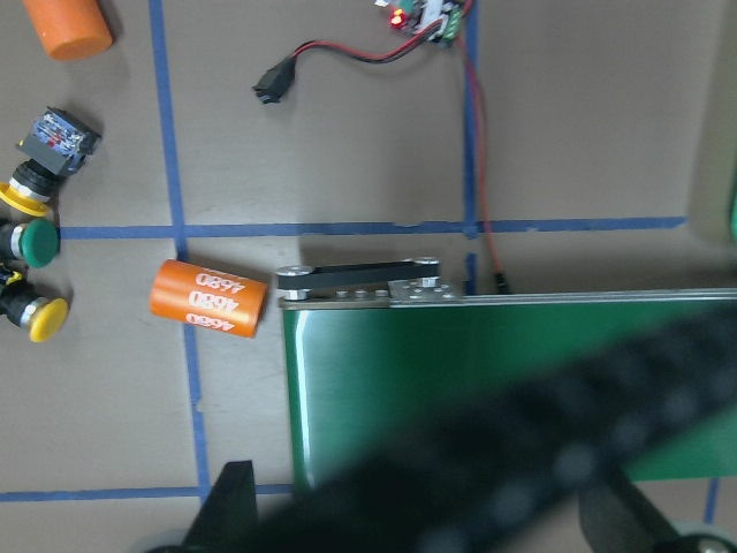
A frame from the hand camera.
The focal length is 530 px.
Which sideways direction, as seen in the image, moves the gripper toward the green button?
left
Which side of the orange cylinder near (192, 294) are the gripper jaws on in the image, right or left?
right
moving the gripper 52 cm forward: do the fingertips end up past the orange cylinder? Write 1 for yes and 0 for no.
1
